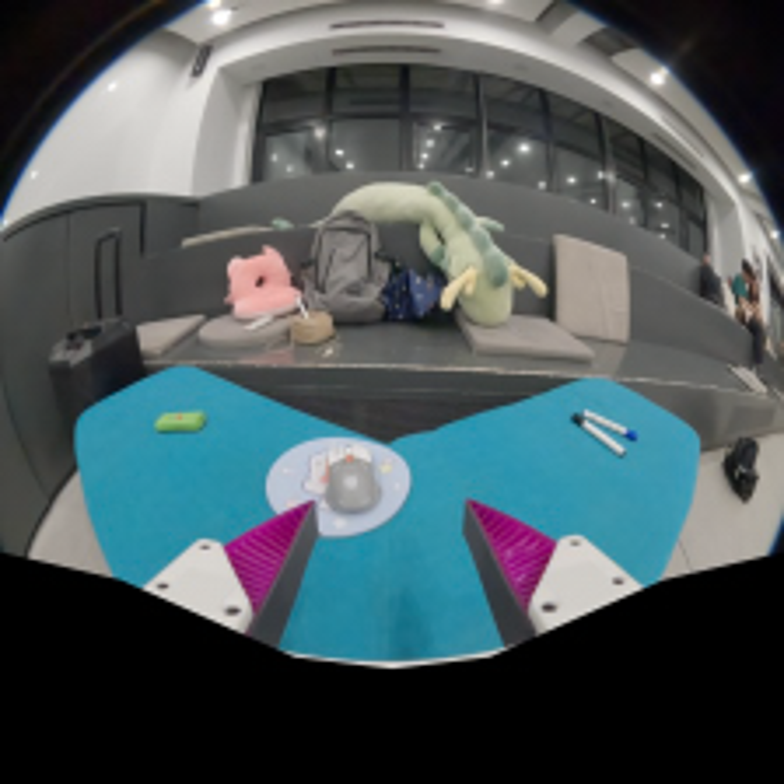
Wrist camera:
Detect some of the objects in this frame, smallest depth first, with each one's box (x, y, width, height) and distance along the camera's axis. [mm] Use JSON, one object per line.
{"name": "gray computer mouse", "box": [326, 458, 56, 56], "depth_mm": 343}
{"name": "round mouse pad", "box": [266, 438, 144, 101], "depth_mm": 403}
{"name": "green eraser", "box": [154, 413, 52, 21], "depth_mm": 468}
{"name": "gray seat cushion", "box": [136, 315, 70, 42], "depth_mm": 930}
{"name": "green dragon plush toy", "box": [332, 182, 214, 144], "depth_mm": 933}
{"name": "gray seat cushion", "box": [200, 315, 90, 35], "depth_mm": 945}
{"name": "gray seat cushion", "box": [455, 312, 140, 48], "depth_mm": 998}
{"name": "gray backpack", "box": [301, 210, 87, 112], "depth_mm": 1078}
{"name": "dark blue bag", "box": [382, 262, 66, 60], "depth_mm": 1120}
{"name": "gray seat cushion", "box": [553, 234, 77, 109], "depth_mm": 1135}
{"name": "pink plush pillow", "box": [224, 245, 77, 73], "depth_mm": 1194}

